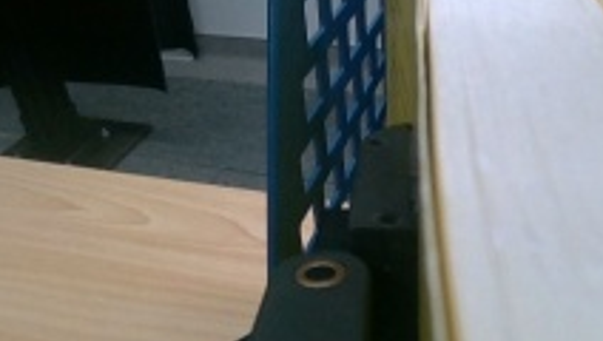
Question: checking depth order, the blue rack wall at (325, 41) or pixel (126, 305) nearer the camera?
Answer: The blue rack wall at (325, 41).

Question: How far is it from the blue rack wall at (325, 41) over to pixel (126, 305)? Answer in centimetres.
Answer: ~23.5 centimetres.

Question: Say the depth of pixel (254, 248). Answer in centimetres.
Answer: ~37.3 centimetres.

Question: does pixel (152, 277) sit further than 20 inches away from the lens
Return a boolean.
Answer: False

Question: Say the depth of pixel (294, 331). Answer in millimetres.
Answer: ~72 millimetres.

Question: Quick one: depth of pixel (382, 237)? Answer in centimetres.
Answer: ~8.6 centimetres.

